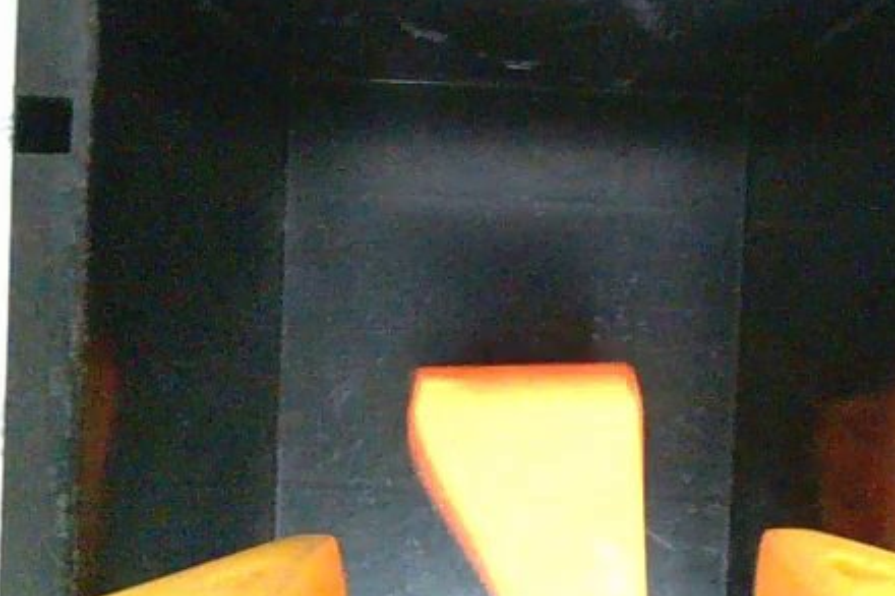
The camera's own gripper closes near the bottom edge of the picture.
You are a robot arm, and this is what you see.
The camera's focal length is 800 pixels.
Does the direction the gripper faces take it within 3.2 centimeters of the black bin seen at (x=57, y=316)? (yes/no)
No
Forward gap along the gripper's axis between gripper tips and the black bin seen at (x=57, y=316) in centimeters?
About 1.7 centimeters
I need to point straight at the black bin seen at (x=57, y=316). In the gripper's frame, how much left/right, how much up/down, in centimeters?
Left 6.2 centimeters, up 2.4 centimeters
